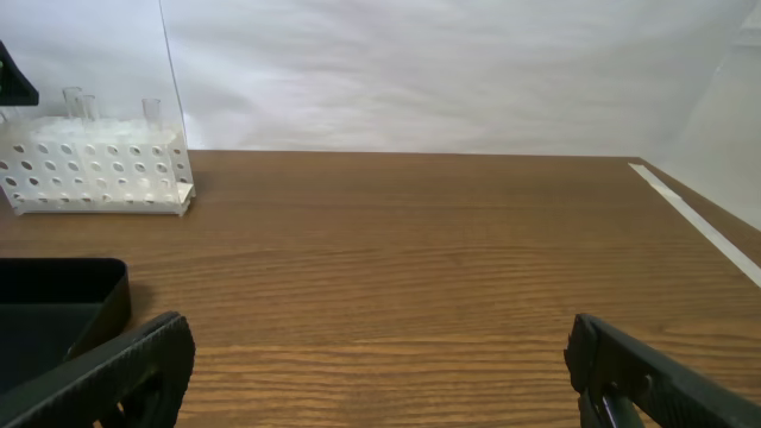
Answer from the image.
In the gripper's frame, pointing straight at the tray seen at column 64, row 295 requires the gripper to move down.
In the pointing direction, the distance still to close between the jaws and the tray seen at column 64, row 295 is 6.7 in.
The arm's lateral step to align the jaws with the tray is 10.3 in left.
